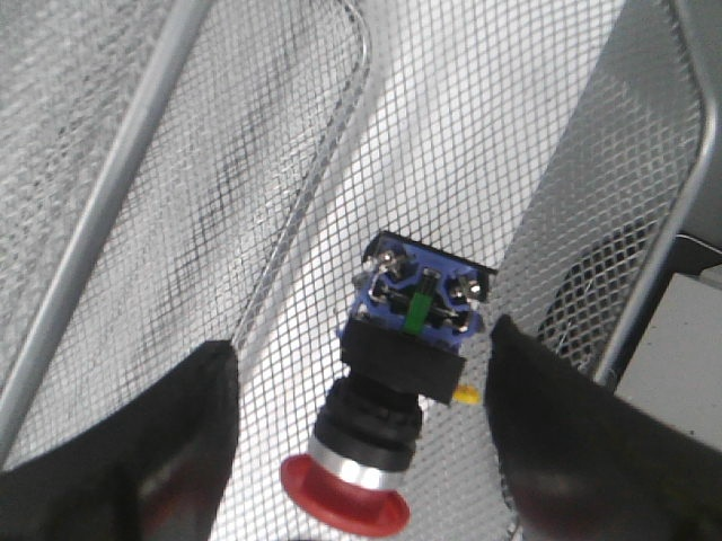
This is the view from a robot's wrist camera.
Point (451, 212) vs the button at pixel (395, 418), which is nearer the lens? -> The button at pixel (395, 418)
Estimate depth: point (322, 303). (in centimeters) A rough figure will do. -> Around 27 centimeters
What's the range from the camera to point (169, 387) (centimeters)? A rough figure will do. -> Around 9 centimeters
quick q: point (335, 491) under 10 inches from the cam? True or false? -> True
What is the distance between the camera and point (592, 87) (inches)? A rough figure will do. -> Around 10 inches
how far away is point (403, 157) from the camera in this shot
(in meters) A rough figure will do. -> Around 0.27 meters
